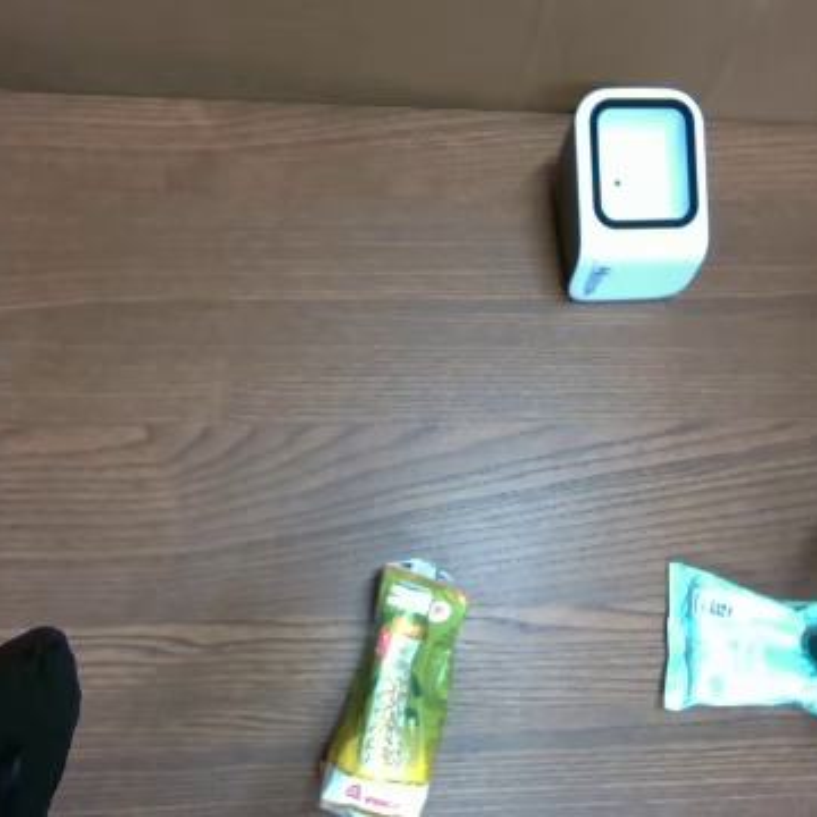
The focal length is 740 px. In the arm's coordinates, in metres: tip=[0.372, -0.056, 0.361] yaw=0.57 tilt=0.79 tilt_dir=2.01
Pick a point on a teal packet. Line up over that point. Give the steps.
Teal packet: pixel (743, 666)
Where the gripper would land: (366, 662)
Error right in the picture: about 0.232 m
Error up in the picture: about 0.000 m
Picture right, in the arm's axes = (cos(yaw), sin(yaw)) = (cos(0.57), sin(0.57)) = (0.842, 0.540)
Picture up, in the arm's axes = (-sin(yaw), cos(yaw)) = (-0.540, 0.842)
Move = error right * picture right + error up * picture up = 0.232 * (0.842, 0.540) + 0.000 * (-0.540, 0.842) = (0.195, 0.125) m
Target = tip + move = (0.372, -0.056) + (0.195, 0.125) = (0.567, 0.069) m
Length of the move = sqrt(0.195^2 + 0.125^2) = 0.232 m
Lined up before moving (within 0.02 m)? 0.232 >= 0.02, so no
